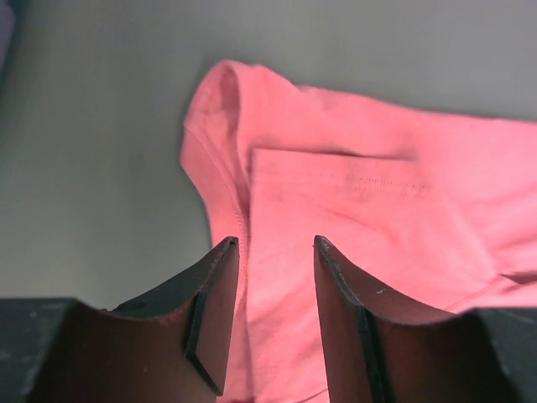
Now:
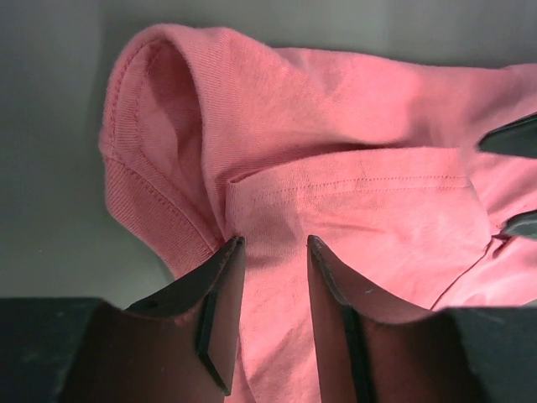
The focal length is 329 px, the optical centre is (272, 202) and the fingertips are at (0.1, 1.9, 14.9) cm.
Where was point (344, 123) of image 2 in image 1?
[341, 137]
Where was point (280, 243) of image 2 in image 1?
[286, 211]
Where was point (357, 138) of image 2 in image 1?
[352, 149]
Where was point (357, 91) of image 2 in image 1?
[351, 117]
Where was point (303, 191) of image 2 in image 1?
[304, 177]
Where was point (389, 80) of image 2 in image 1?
[375, 112]
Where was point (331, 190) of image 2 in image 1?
[326, 181]
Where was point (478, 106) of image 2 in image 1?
[449, 140]
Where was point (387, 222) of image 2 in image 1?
[374, 219]
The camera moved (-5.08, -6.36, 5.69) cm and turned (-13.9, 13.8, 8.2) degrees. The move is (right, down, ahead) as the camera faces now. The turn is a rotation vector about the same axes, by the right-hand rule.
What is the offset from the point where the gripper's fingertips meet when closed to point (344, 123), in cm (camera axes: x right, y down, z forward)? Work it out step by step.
Same point in image 1: (341, 137)
Lens distortion: small
Without the rotation = (341, 137) rotated by (13.9, -13.8, -8.2) degrees = (246, 46)
Shift in x = 246 − 344 = -98 px
Pixels from centre = 246 − 272 = -26 px
Depth = (focal length × move right − pixels from centre × move ahead) ÷ shift = (329 × (-5.08) − (-26) × 5.69) ÷ (-98) = (-1671.32 − (-147.94)) ÷ (-98) = -1523.38 ÷ (-98) = 15.5 cm
Right of the camera = (x − centre x) × depth ÷ focal length = (344 − 272) × 15.5 ÷ 329 = 3.4 cm
Down from the camera = (y − centre y) × depth ÷ focal length = (123 − 202) × 15.5 ÷ 329 = -3.7 cm
From the fingertips = (right, down, depth) − fingertips = (3.4, -3.7, 15.5) − (0.1, 1.9, 14.9) = (3.3, -5.6, 0.6) cm
Between the fingers? no
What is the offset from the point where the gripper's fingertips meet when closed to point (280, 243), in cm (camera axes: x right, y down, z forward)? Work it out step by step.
Same point in image 1: (286, 211)
Lens distortion: small
Without the rotation = (286, 211) rotated by (13.9, -13.8, -8.2) degrees = (200, 133)
Shift in y = 133 − 243 = -110 px
Pixels from centre = 133 − 202 = -69 px
Depth = (focal length × move down − pixels from centre × move ahead) ÷ shift = (329 × (-6.36) − (-69) × 5.69) ÷ (-110) = (-2092.44 − (-392.61)) ÷ (-110) = -1699.83 ÷ (-110) = 15.5 cm
Right of the camera = (x − centre x) × depth ÷ focal length = (280 − 272) × 15.5 ÷ 329 = 0.4 cm
Down from the camera = (y − centre y) × depth ÷ focal length = (243 − 202) × 15.5 ÷ 329 = 1.9 cm
From the fingertips = (right, down, depth) − fingertips = (0.4, 1.9, 15.5) − (0.1, 1.9, 14.9) = (0.3, 0.0, 0.6) cm
Between the fingers? yes
